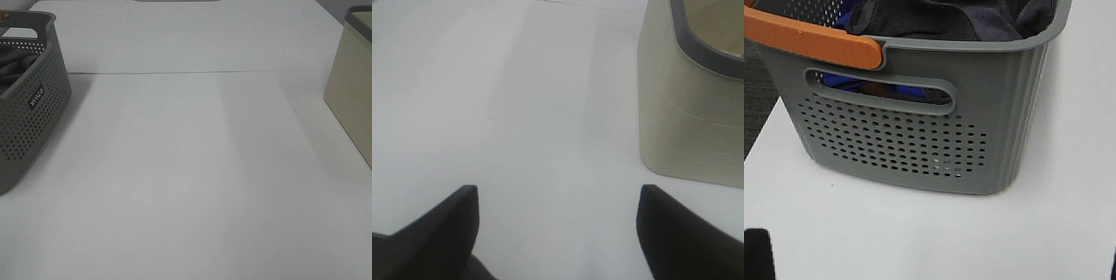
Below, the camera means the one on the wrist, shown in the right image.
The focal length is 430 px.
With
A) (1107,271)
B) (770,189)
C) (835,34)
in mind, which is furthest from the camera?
(770,189)

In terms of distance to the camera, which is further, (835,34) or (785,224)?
(785,224)

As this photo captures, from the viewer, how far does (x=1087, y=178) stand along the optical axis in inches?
17.51

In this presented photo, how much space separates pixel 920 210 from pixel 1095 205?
173 mm

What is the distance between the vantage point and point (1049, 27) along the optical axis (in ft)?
0.97

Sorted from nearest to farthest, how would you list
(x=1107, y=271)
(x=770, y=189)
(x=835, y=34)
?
(x=835, y=34) → (x=1107, y=271) → (x=770, y=189)

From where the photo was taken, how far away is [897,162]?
407 millimetres

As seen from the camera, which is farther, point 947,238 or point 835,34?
point 947,238

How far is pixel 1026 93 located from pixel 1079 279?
0.17 metres

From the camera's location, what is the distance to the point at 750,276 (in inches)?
4.21

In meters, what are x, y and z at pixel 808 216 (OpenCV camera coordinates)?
(-0.118, 0.075, 0.427)

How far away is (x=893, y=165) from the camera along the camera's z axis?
0.41m

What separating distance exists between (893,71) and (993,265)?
0.642 ft

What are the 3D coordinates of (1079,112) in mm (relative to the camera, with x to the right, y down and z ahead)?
(179, -33, 511)

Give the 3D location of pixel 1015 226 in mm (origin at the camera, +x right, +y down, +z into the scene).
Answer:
(82, 83, 410)

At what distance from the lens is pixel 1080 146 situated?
0.47m

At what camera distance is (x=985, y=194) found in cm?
43.5

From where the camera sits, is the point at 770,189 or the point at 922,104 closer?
the point at 922,104

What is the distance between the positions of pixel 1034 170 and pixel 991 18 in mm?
179

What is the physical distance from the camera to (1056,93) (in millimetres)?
534

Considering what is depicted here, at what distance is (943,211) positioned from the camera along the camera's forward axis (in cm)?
42.5

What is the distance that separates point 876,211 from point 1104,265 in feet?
0.71

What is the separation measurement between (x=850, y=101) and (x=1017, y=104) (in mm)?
133
